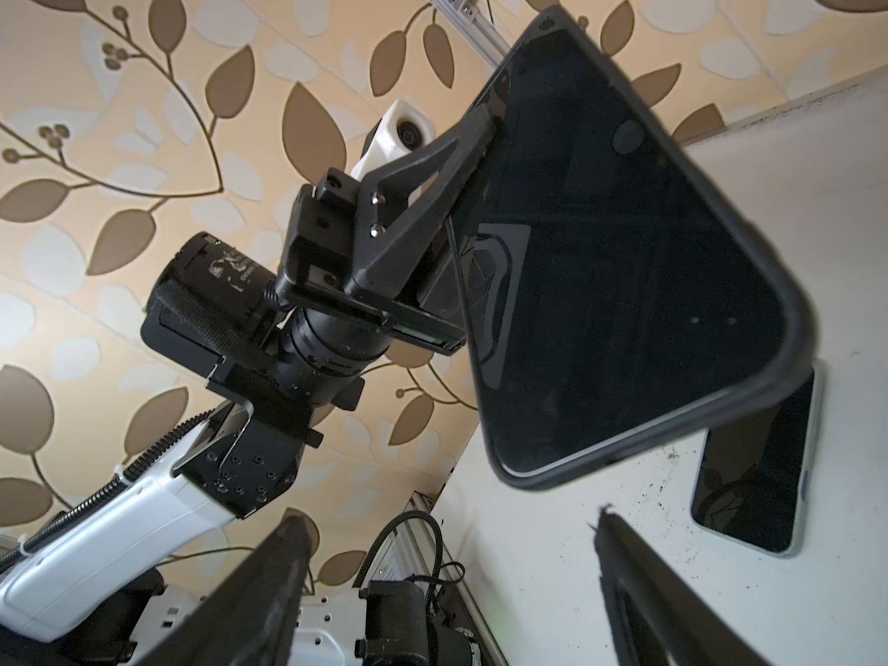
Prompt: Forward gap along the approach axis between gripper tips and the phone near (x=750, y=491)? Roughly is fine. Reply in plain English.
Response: 0.15m in the pointing direction.

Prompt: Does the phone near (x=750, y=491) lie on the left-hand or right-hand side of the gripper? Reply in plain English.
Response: Hmm, right.

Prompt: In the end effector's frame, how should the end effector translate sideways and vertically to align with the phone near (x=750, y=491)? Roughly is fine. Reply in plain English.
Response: The gripper should go 0.24m to the right and 0.16m down.

